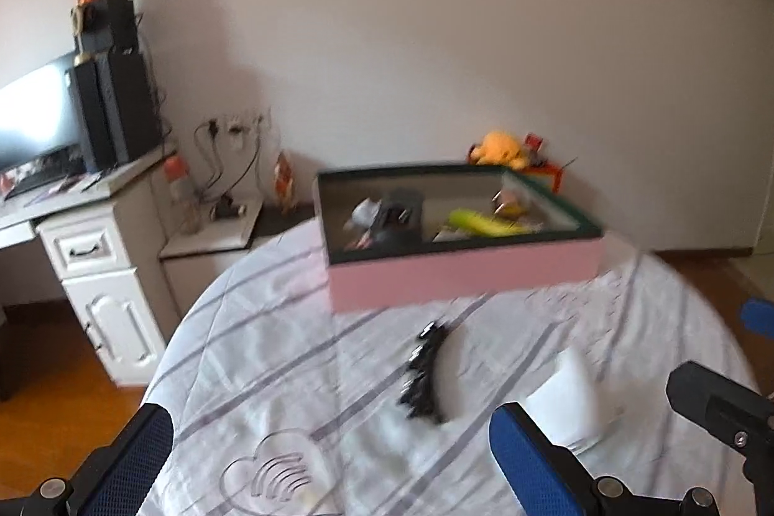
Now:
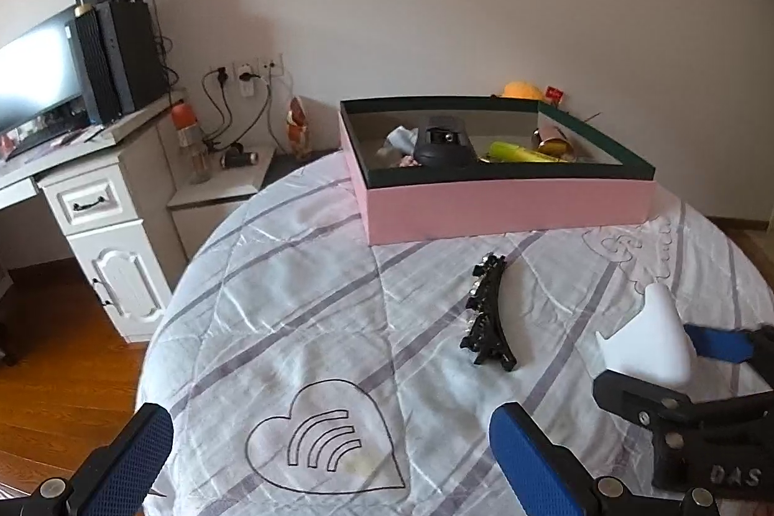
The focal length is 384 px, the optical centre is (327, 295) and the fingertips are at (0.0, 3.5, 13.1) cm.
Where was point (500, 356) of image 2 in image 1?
[431, 411]
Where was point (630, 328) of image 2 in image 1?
[547, 388]
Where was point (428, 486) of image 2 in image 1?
[360, 515]
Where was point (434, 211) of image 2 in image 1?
[390, 282]
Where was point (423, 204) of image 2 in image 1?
[379, 277]
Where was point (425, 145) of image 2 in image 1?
[379, 227]
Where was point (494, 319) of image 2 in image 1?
[429, 380]
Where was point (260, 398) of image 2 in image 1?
[234, 443]
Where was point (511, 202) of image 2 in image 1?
[461, 271]
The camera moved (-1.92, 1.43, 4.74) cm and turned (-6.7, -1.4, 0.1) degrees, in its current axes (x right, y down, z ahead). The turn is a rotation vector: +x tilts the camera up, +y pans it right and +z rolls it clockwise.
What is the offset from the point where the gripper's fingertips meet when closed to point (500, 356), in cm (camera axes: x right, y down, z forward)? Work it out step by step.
Match in image 1: (431, 411)
Lens distortion: too large to triangulate
Depth ≈ 18.3 cm
Right of the camera ≈ 9.0 cm
Down from the camera ≈ 3.2 cm
Offset = (right, down, depth) - fingertips = (9.0, 3.2, 18.3) - (0.0, 3.5, 13.1) = (9.0, -0.3, 5.2) cm
If I closed now, would that point be between the fingertips? no
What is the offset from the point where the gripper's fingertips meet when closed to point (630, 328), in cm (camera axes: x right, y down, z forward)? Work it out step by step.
Match in image 1: (547, 388)
Lens distortion: too large to triangulate
Depth ≈ 14.4 cm
Right of the camera ≈ 14.9 cm
Down from the camera ≈ 1.6 cm
Offset = (right, down, depth) - fingertips = (14.9, 1.6, 14.4) - (0.0, 3.5, 13.1) = (14.9, -1.9, 1.3) cm
If I closed now, would that point be between the fingertips? no
